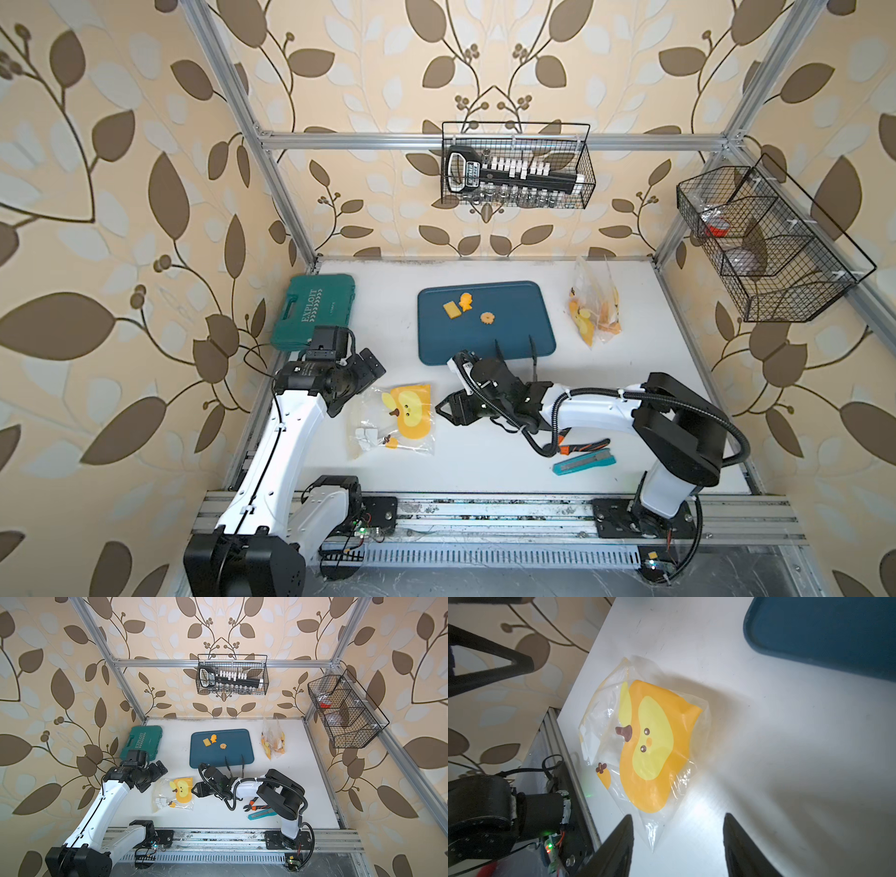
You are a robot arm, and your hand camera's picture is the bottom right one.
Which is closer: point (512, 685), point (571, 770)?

point (571, 770)

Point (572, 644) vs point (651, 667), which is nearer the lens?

point (651, 667)

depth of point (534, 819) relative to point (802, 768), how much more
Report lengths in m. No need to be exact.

about 0.11 m

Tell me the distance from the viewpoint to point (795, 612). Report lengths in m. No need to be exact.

about 0.14 m

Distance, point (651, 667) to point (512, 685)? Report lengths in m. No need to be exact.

about 0.40 m

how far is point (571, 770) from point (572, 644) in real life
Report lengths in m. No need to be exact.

about 0.33 m

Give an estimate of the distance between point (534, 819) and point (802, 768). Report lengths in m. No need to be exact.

about 0.33 m

